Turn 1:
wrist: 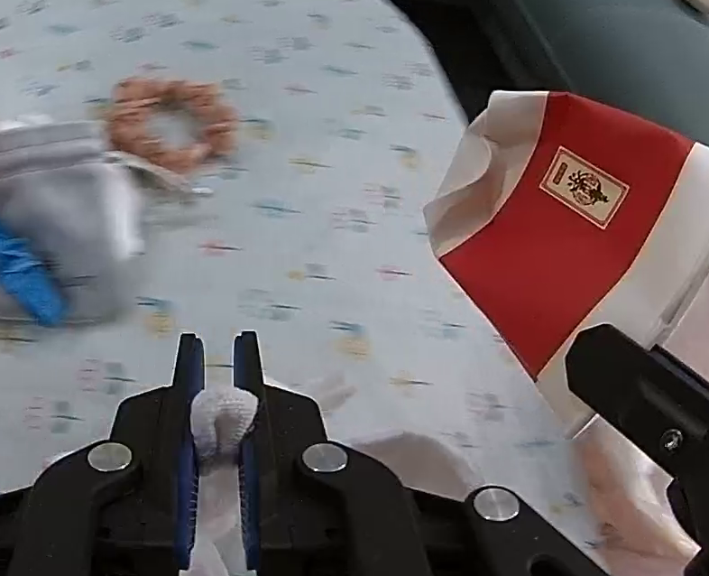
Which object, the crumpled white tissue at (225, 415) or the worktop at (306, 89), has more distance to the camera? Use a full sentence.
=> Seen from the camera, of the crumpled white tissue at (225, 415) and the worktop at (306, 89) the further one is the worktop.
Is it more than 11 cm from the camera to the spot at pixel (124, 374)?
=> yes
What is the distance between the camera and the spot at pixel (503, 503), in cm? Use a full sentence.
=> From where the picture was taken, the spot at pixel (503, 503) is about 7.6 cm away.
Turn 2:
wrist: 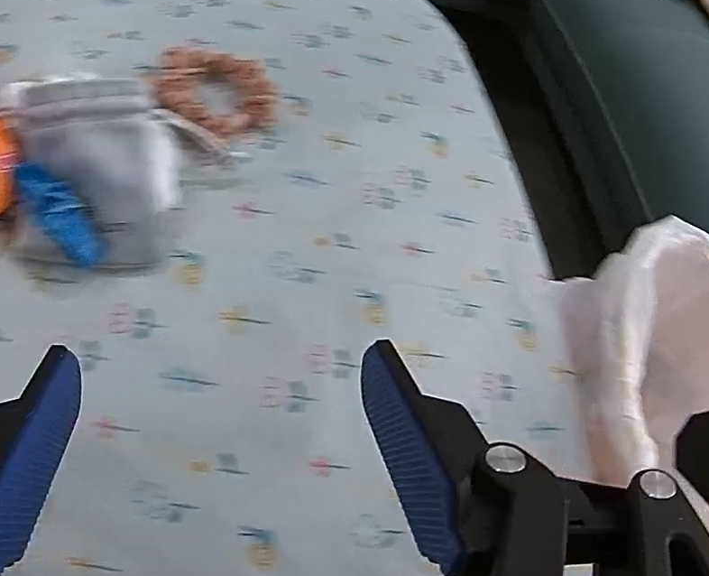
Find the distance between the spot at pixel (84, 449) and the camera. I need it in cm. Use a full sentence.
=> The image puts the spot at pixel (84, 449) at a depth of 21.2 cm.
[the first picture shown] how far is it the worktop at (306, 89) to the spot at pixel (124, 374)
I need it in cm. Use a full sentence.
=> The distance from the worktop at (306, 89) to the spot at pixel (124, 374) is 22.1 cm.
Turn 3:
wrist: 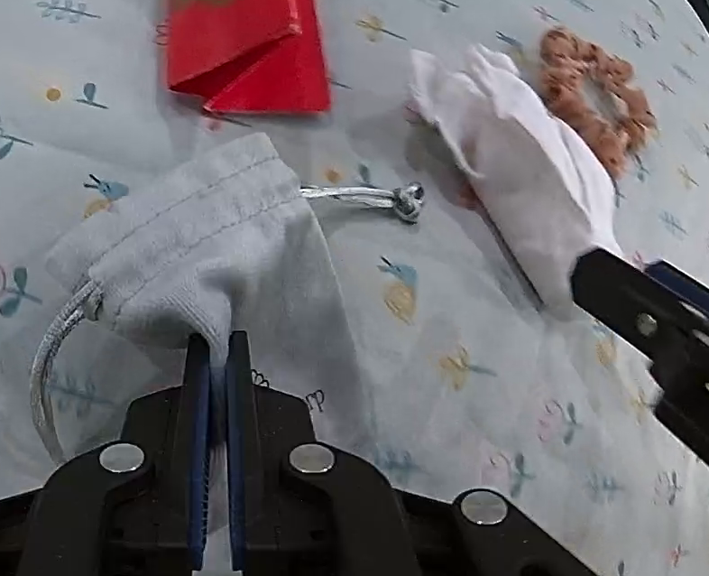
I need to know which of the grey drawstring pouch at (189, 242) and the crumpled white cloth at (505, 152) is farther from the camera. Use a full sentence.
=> For the grey drawstring pouch at (189, 242) versus the crumpled white cloth at (505, 152), the deeper object is the crumpled white cloth.
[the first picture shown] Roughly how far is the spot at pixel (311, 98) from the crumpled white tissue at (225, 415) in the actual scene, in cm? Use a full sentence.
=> The actual distance between the spot at pixel (311, 98) and the crumpled white tissue at (225, 415) is close to 29.7 cm.
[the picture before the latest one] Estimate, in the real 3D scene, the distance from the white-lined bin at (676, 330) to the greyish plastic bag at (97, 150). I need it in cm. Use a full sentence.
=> From the white-lined bin at (676, 330) to the greyish plastic bag at (97, 150) it is 49.3 cm.
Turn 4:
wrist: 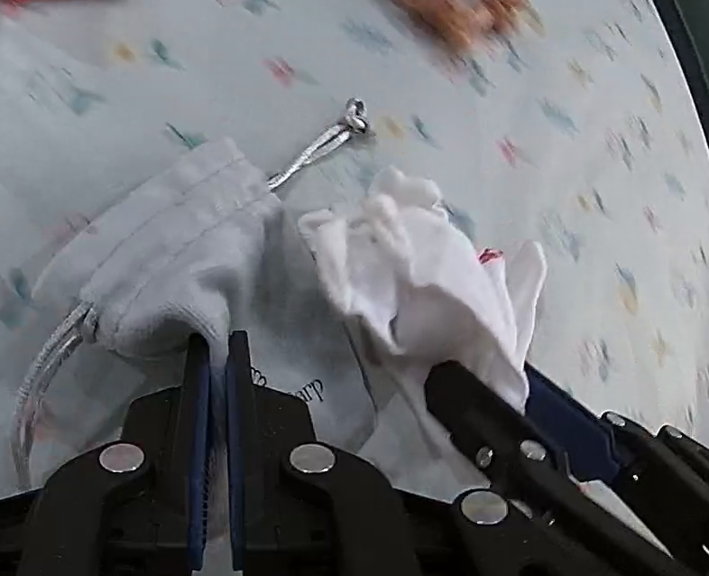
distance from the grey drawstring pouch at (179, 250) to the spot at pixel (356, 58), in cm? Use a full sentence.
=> Between the grey drawstring pouch at (179, 250) and the spot at pixel (356, 58), the distance is 11.6 cm.
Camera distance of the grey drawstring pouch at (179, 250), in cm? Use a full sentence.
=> The camera is separated from the grey drawstring pouch at (179, 250) by 12.0 cm.
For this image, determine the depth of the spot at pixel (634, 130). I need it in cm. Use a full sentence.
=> Relative to the camera, the spot at pixel (634, 130) sits at a depth of 26.6 cm.
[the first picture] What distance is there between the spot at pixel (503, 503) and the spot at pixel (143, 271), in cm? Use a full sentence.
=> The direct distance between the spot at pixel (503, 503) and the spot at pixel (143, 271) works out to 22.5 cm.
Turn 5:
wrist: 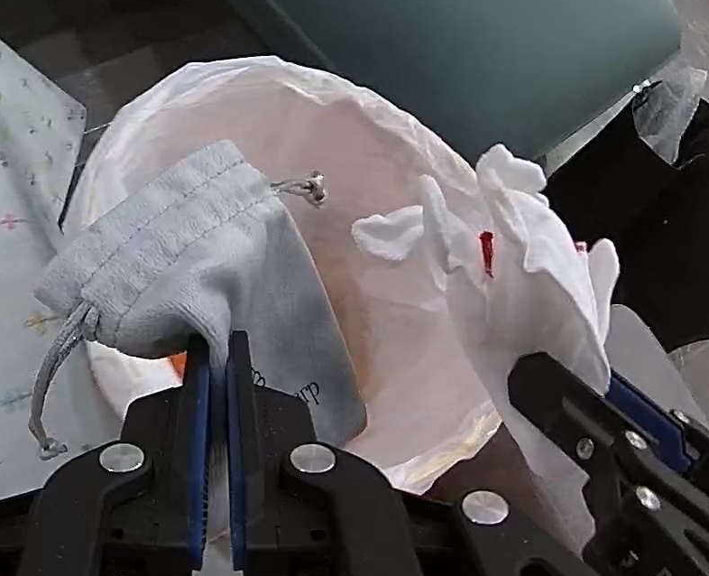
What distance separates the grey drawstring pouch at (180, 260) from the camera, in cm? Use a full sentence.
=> The depth of the grey drawstring pouch at (180, 260) is 11.8 cm.
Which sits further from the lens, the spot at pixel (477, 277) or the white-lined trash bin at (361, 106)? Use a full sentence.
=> For the white-lined trash bin at (361, 106) versus the spot at pixel (477, 277), the deeper object is the white-lined trash bin at (361, 106).
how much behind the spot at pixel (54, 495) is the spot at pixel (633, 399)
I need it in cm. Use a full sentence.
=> Depth-wise, the spot at pixel (633, 399) exceeds the spot at pixel (54, 495) by 9.3 cm.
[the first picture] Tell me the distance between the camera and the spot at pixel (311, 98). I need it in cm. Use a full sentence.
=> The image puts the spot at pixel (311, 98) at a depth of 35.0 cm.
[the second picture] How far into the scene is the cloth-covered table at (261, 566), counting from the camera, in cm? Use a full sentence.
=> Measured from the camera, the cloth-covered table at (261, 566) is 21.9 cm away.
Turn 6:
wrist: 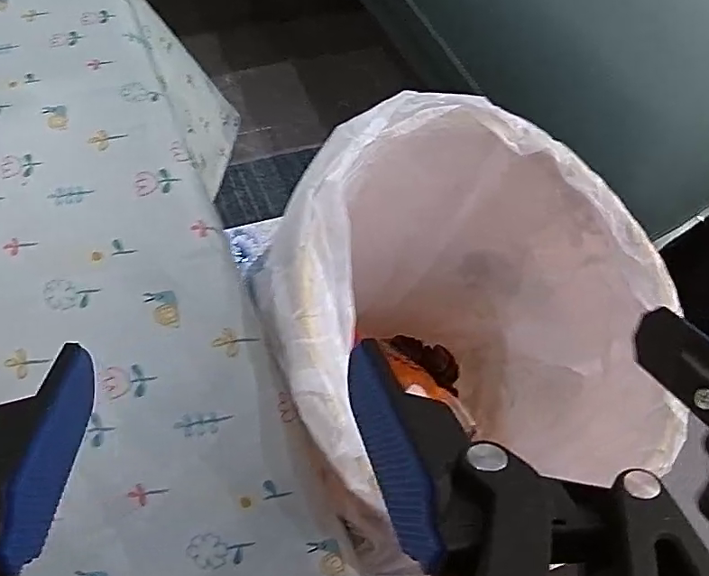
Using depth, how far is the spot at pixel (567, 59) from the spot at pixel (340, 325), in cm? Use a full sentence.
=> The 3D distance between the spot at pixel (567, 59) and the spot at pixel (340, 325) comes to 45.0 cm.
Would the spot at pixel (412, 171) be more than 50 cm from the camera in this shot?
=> no
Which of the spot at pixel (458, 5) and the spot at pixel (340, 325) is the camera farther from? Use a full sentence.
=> Of the spot at pixel (458, 5) and the spot at pixel (340, 325), the camera is farther from the spot at pixel (458, 5).
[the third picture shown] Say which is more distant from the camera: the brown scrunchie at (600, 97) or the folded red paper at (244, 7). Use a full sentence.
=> In terms of distance to the camera, between the brown scrunchie at (600, 97) and the folded red paper at (244, 7) the larger belongs to the brown scrunchie.
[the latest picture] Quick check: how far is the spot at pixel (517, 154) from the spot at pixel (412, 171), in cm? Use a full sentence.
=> The real-world distance between the spot at pixel (517, 154) and the spot at pixel (412, 171) is approximately 7.1 cm.
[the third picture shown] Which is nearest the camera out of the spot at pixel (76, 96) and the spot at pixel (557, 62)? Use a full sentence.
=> Of the spot at pixel (557, 62) and the spot at pixel (76, 96), the one nearer the lens is the spot at pixel (76, 96).
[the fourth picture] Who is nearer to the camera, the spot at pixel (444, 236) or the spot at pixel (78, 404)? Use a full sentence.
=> Comparing the spot at pixel (444, 236) and the spot at pixel (78, 404), the smaller distance from the camera belongs to the spot at pixel (78, 404).
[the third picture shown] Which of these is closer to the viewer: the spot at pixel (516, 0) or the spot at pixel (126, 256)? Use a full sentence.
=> The spot at pixel (516, 0) and the spot at pixel (126, 256) differ in depth, and the closer of them is the spot at pixel (126, 256).
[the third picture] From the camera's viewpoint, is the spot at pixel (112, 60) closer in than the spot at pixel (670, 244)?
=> yes
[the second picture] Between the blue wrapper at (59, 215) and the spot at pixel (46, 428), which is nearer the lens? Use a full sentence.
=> Weighing the spot at pixel (46, 428) against the blue wrapper at (59, 215) for camera distance, the nearer is the spot at pixel (46, 428).
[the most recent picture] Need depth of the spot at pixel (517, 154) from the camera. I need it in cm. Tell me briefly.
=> The depth of the spot at pixel (517, 154) is 33.9 cm.
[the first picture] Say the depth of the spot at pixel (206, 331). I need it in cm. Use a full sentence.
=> The z-distance from the camera to the spot at pixel (206, 331) is 25.8 cm.
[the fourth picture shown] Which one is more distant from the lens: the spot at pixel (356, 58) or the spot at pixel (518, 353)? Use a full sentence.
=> When the spot at pixel (356, 58) and the spot at pixel (518, 353) are compared by camera distance, the farther is the spot at pixel (356, 58).
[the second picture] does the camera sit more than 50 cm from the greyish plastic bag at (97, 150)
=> no
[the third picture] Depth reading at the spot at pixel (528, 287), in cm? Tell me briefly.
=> The spot at pixel (528, 287) sits 20.5 cm from the camera.
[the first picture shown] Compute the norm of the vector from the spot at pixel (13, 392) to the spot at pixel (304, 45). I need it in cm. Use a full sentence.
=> Between the spot at pixel (13, 392) and the spot at pixel (304, 45), the distance is 30.3 cm.
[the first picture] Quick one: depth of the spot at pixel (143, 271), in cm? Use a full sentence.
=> Measured from the camera, the spot at pixel (143, 271) is 25.9 cm away.
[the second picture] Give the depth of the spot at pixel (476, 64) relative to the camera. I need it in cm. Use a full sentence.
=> Relative to the camera, the spot at pixel (476, 64) sits at a depth of 119.2 cm.
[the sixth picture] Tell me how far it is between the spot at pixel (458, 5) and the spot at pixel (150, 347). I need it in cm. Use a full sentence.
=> The segment joining the spot at pixel (458, 5) and the spot at pixel (150, 347) has a length of 54.5 cm.
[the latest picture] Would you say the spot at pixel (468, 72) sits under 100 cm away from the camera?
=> yes
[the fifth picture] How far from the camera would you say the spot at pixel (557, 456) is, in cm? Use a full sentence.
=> The distance from the camera to the spot at pixel (557, 456) is 16.1 cm.
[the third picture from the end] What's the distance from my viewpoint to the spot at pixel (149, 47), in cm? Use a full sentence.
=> The spot at pixel (149, 47) has a depth from the camera of 16.3 cm.
